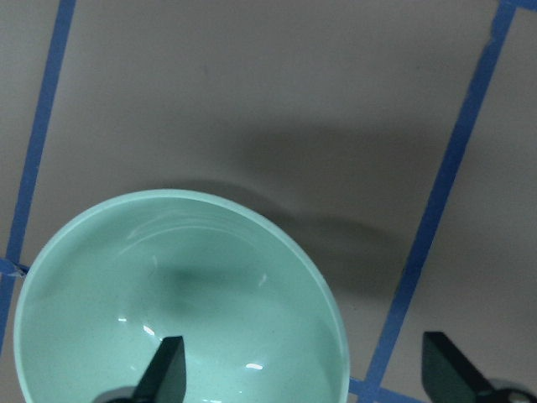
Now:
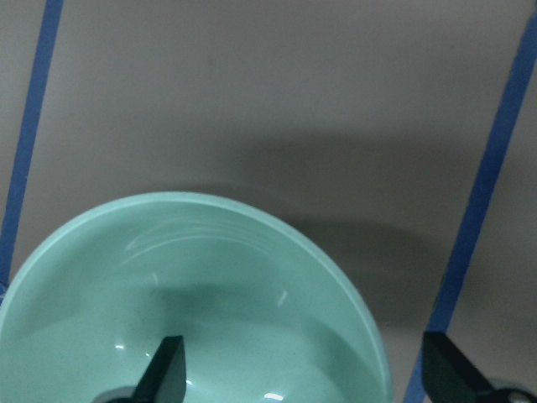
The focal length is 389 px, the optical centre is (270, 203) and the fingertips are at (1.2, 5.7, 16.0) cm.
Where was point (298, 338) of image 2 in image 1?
[276, 318]
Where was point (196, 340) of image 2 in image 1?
[188, 317]
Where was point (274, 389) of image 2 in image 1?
[255, 360]
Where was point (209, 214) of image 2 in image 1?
[203, 208]
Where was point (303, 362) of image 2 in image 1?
[280, 339]
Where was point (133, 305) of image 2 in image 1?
[134, 284]
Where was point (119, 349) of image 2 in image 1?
[120, 322]
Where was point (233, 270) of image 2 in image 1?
[222, 257]
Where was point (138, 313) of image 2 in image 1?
[138, 291]
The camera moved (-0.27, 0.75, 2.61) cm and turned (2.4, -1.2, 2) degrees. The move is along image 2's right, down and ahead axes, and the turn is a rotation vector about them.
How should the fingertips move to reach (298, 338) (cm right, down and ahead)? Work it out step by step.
Same point in image 1: (276, 318)
Lens distortion: small
Without the rotation = (276, 318) rotated by (-2.4, 1.2, -2) degrees = (289, 336)
Shift in x = 289 - 298 = -9 px, too small to triangulate
Depth by eye: about 18.6 cm
Right of the camera = (x - centre x) * depth / focal length = (298 - 270) * 18.6 / 389 = 1.3 cm
Down from the camera = (y - centre y) * depth / focal length = (338 - 203) * 18.6 / 389 = 6.5 cm
Offset = (right, down, depth) - fingertips = (1.3, 6.5, 18.6) - (1.2, 5.7, 16.0) = (0.1, 0.8, 2.6) cm
Is that point where the fingertips would close? no
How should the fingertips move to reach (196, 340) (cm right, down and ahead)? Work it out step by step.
Same point in image 1: (188, 317)
Lens distortion: small
Without the rotation = (188, 317) rotated by (-2.4, 1.2, -2) degrees = (200, 337)
Shift in x = 200 - 196 = 4 px, too small to triangulate
Depth by eye: about 19.4 cm
Right of the camera = (x - centre x) * depth / focal length = (196 - 270) * 19.4 / 389 = -3.7 cm
Down from the camera = (y - centre y) * depth / focal length = (340 - 203) * 19.4 / 389 = 6.8 cm
Offset = (right, down, depth) - fingertips = (-3.7, 6.8, 19.4) - (1.2, 5.7, 16.0) = (-4.9, 1.1, 3.4) cm
Is that point where the fingertips would close? no
